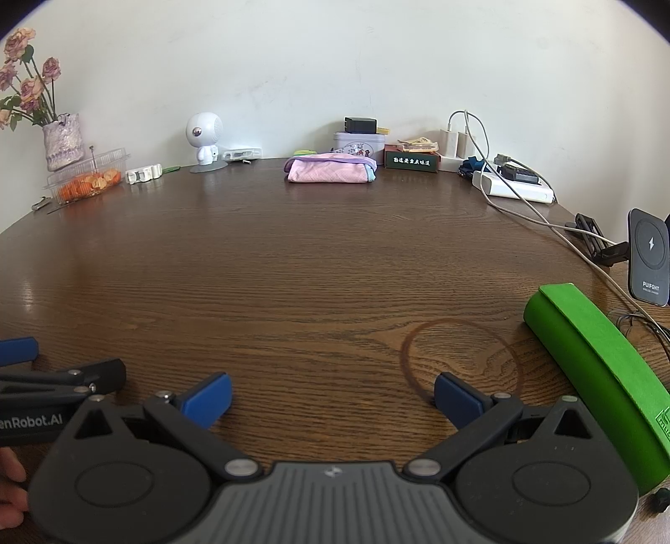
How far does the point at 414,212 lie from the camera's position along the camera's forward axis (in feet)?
1.16

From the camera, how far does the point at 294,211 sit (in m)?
0.35

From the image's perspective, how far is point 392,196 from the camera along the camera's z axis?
1.321ft

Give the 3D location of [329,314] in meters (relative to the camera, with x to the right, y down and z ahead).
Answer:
(-0.002, 0.007, 0.203)

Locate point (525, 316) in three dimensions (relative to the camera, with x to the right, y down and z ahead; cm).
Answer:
(13.4, 0.9, 18.9)

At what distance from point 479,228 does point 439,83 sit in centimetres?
42.4

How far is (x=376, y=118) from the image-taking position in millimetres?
576

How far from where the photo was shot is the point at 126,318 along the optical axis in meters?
0.20

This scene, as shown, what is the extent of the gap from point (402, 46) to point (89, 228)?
2.205 ft

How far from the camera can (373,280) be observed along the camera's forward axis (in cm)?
23.4

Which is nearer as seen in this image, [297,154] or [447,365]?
[447,365]

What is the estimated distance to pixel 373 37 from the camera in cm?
46.4

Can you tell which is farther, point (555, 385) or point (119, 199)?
point (119, 199)

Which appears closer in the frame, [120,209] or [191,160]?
[120,209]

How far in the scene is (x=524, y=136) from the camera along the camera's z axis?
1.773ft

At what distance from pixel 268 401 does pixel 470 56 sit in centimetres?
72.7

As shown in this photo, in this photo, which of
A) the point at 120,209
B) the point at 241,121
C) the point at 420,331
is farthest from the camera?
the point at 241,121

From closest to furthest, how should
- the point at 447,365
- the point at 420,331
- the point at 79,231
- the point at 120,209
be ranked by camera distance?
1. the point at 447,365
2. the point at 420,331
3. the point at 79,231
4. the point at 120,209

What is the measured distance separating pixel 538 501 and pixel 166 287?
10.29 inches

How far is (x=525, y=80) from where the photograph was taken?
45.9cm

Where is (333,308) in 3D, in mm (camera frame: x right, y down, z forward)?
(0, 3, 207)

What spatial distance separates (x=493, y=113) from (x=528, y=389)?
648 millimetres

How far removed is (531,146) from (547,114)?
0.10m
